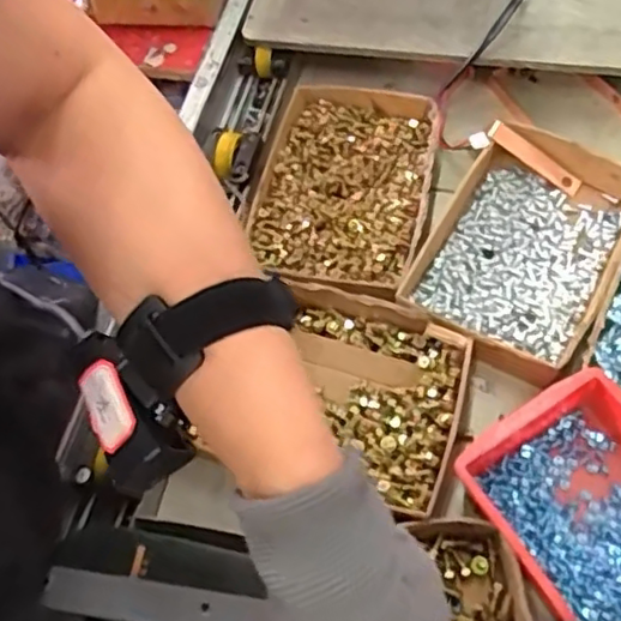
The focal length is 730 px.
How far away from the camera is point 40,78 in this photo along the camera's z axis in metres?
0.28

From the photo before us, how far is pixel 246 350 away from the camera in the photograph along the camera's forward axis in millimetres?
289

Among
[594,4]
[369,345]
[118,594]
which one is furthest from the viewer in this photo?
[594,4]

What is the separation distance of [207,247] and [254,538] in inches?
4.45

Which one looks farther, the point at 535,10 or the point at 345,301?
the point at 535,10

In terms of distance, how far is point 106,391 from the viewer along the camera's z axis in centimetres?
33.1

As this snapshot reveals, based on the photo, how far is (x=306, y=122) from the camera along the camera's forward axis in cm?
72.5

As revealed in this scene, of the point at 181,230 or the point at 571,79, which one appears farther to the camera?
the point at 571,79

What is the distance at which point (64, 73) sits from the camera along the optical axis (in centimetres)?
28.7

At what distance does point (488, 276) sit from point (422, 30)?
0.27 metres

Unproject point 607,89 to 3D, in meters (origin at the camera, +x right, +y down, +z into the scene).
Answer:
(0.312, -0.232, 0.732)

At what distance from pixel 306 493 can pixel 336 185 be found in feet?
1.48

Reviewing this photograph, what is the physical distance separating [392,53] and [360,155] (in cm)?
10.9

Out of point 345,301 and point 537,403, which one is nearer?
point 537,403

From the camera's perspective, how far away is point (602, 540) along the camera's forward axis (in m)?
0.53

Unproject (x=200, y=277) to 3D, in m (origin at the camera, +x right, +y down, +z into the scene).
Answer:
(-0.044, -0.014, 0.296)

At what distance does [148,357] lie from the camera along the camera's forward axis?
11.84 inches

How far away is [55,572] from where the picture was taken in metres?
0.42

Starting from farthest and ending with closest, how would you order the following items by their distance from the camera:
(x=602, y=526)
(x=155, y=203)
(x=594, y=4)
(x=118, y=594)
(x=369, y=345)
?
(x=594, y=4) > (x=369, y=345) > (x=602, y=526) > (x=118, y=594) > (x=155, y=203)

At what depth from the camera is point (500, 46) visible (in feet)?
2.22

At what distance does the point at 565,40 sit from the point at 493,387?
35.0cm

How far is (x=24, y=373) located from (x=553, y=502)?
0.38 metres

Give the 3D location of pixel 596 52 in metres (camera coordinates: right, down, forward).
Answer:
(0.275, -0.248, 0.666)
